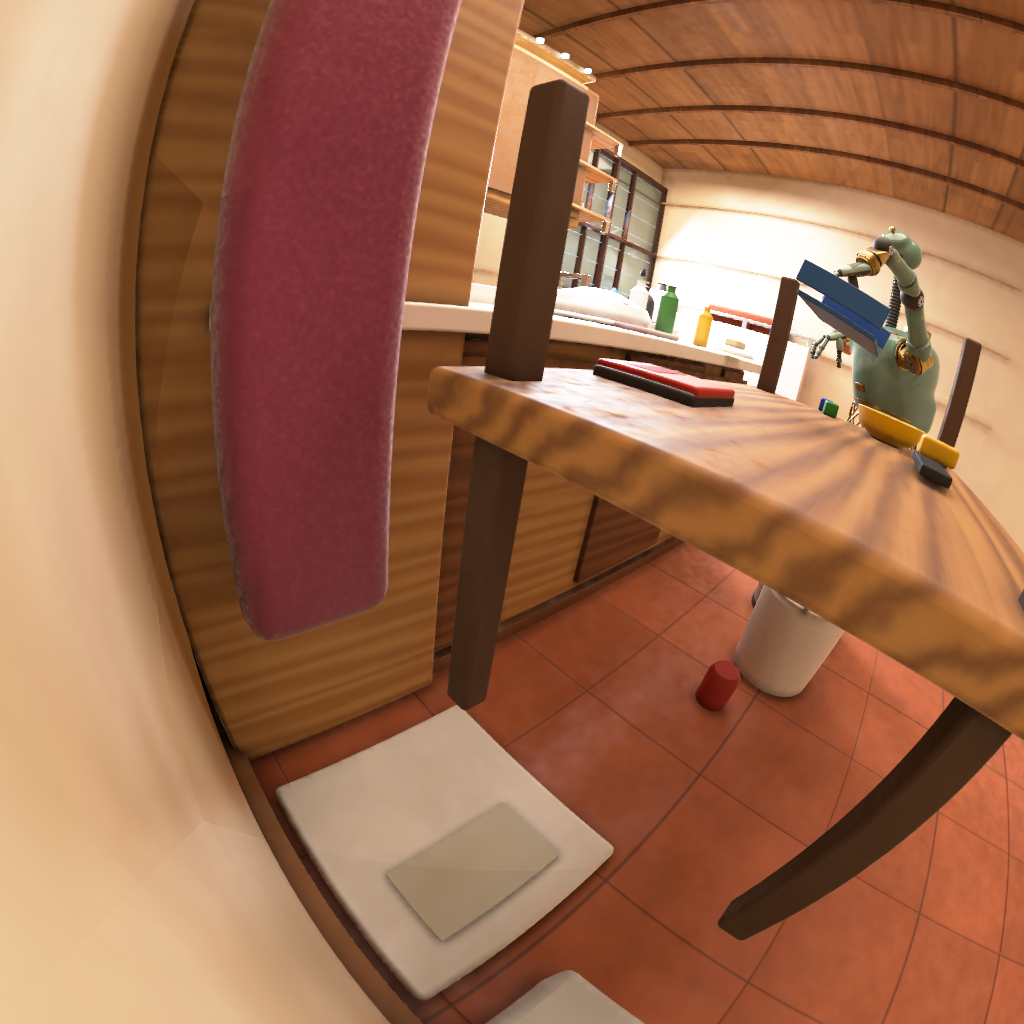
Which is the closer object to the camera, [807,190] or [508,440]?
[508,440]

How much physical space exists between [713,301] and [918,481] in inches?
148.81

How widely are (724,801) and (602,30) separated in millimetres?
3250

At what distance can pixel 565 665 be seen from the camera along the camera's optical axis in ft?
4.03

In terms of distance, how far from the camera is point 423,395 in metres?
0.73

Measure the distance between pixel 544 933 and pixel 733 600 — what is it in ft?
4.64

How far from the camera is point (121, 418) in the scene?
377 mm

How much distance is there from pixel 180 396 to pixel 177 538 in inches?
7.97

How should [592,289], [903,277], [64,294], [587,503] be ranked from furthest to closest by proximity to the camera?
[592,289] → [587,503] → [903,277] → [64,294]

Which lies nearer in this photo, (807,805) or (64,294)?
(64,294)

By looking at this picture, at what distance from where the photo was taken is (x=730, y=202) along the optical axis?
3055 millimetres

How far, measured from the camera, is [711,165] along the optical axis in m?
2.96

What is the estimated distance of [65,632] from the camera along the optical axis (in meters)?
0.10

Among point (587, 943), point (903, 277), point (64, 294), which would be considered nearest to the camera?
point (64, 294)

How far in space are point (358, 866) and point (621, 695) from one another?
31.27 inches

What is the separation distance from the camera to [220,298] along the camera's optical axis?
13.36 inches

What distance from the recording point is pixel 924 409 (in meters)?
1.03

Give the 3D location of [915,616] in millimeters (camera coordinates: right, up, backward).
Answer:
(206, -53, -165)

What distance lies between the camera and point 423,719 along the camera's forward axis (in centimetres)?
98.8

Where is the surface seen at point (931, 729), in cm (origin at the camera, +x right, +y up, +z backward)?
(29.9, -15.5, -20.1)

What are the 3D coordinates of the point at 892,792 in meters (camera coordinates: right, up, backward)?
(0.273, -0.201, -0.201)

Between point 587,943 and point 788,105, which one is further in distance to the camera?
point 788,105

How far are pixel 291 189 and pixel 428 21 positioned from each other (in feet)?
0.86
